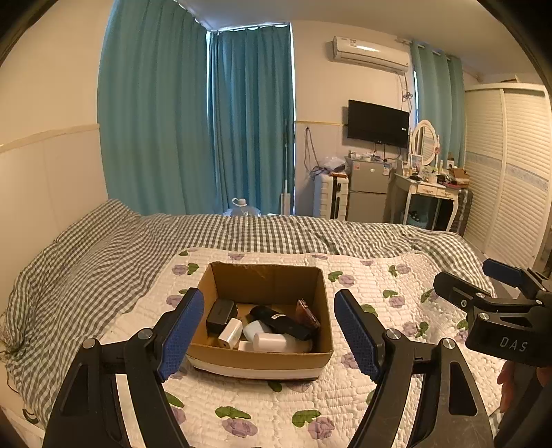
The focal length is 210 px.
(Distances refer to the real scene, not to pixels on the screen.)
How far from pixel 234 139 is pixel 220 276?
2183 mm

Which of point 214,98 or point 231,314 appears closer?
point 231,314

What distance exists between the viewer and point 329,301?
44.2 centimetres

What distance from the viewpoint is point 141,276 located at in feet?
1.61

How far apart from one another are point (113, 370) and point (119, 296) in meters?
0.42

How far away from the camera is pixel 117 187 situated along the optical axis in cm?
98.0

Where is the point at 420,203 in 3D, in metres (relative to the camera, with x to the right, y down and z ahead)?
(1.790, -0.387, 2.009)

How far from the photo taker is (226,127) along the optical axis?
7.107 feet

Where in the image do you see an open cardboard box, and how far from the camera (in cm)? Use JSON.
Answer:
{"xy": [265, 356], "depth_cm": 24.3}

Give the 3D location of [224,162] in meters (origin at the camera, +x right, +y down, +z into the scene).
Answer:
(-0.500, -0.861, 2.336)

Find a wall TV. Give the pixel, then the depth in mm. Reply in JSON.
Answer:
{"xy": [378, 123], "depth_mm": 1811}

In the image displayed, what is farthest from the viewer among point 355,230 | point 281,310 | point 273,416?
point 355,230

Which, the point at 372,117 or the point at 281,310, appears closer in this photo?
the point at 281,310

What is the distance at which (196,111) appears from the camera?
174.2 cm

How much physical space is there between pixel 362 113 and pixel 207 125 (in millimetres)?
1658

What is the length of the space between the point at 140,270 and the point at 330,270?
1.705 ft

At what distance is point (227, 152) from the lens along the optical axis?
229.0 centimetres

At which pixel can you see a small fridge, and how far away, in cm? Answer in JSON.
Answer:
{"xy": [367, 187], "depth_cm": 184.4}

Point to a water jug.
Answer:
(242, 206)

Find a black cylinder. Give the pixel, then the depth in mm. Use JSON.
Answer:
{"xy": [281, 322], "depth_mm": 348}

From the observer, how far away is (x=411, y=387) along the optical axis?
0.23 m

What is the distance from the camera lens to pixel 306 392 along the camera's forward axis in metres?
0.27

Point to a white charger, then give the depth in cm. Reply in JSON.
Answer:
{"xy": [230, 333], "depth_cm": 33.9}
